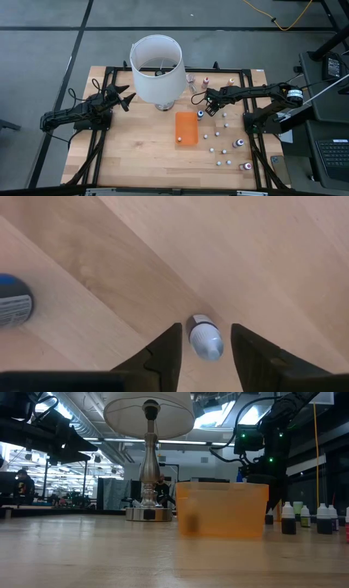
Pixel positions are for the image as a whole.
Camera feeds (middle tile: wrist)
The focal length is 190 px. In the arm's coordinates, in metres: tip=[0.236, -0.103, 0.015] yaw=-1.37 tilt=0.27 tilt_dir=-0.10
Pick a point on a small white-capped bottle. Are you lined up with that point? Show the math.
Small white-capped bottle: pixel (204, 337)
Going straight down, the gripper lands at: (207, 334)
Offset right in the picture ≈ -0.001 m
Offset up in the picture ≈ -0.002 m
Picture right, in the arm's axes = (cos(yaw), sin(yaw)) = (cos(-1.37), sin(-1.37)) = (0.199, -0.980)
Picture up, in the arm's axes = (-sin(yaw), cos(yaw)) = (0.980, 0.199)
Move = offset right · picture right + offset up · picture up = -0.001 · (0.199, -0.980) + (-0.002) · (0.980, 0.199) = (-0.002, 0.001) m
Target = tip + move = (0.236, -0.103) + (-0.002, 0.001) = (0.234, -0.102) m
Length of the move = √((-0.002)² + 0.001²) = 0.002 m
Lined up (within 0.02 m)? 0.002 < 0.02, so yes
